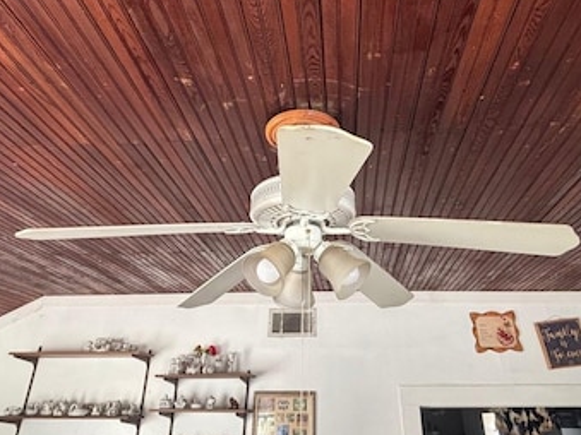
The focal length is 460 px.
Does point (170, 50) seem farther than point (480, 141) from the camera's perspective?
No

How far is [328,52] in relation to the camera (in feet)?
3.68

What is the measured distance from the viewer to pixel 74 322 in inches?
143

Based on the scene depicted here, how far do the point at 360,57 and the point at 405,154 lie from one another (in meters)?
0.54

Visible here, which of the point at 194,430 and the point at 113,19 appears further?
the point at 194,430

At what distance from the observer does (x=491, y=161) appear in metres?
1.62

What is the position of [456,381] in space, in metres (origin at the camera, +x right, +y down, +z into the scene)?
(1.13, 1.08, 3.20)

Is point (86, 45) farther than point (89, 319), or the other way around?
point (89, 319)

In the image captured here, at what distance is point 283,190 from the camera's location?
1.10 m

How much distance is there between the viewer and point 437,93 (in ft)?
4.14

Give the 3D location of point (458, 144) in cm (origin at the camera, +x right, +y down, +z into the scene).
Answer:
(58, -25, 152)

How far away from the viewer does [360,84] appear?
1.24m

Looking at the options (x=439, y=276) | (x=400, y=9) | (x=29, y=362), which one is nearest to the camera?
(x=400, y=9)

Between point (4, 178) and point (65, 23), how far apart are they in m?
0.97

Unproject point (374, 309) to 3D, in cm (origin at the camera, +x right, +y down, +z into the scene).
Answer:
(63, 65, 343)

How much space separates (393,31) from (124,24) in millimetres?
645

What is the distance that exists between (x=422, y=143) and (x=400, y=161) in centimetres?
14

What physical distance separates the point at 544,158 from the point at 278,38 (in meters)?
1.08

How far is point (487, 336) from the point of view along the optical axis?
3.28m

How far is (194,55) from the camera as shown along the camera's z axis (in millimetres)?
1163

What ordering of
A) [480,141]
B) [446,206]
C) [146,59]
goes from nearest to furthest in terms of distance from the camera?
1. [146,59]
2. [480,141]
3. [446,206]

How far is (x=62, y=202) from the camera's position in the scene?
1992mm

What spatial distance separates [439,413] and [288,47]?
27.9 feet
